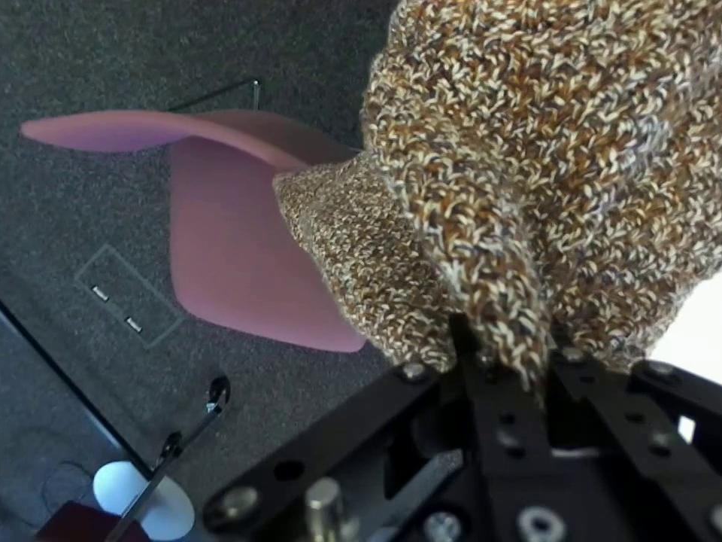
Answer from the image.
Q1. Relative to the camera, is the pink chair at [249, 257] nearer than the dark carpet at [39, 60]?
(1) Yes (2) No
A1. 1

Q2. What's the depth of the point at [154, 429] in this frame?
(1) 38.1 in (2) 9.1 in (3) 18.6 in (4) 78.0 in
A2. 4

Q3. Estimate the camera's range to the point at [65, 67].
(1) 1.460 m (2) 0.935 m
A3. 1

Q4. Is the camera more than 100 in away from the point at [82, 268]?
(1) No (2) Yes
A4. 1

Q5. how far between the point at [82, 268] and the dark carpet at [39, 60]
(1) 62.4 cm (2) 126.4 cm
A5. 1

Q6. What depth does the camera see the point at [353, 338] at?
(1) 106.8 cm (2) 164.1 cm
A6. 1

